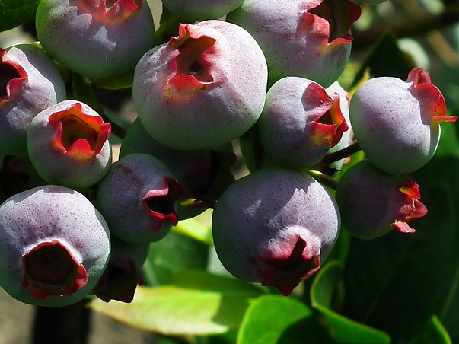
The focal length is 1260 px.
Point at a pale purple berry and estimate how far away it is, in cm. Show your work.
Position in the image: (201, 86)
Edges: (145, 124), (259, 47)
Apparent size = √((259 - 145)² + (124 - 47)²) = 138 px
Physical size ≈ 1.4 cm
Depth = focal length · physical size / apparent size = 1260 · 1.4 / 138 = 12.8 cm
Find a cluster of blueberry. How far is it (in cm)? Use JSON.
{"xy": [208, 85], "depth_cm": 12.3}
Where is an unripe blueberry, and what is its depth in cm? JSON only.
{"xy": [299, 20], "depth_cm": 13.0}
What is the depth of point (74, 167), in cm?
12.6
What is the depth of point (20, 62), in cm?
13.0
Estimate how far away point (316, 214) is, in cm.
12.7
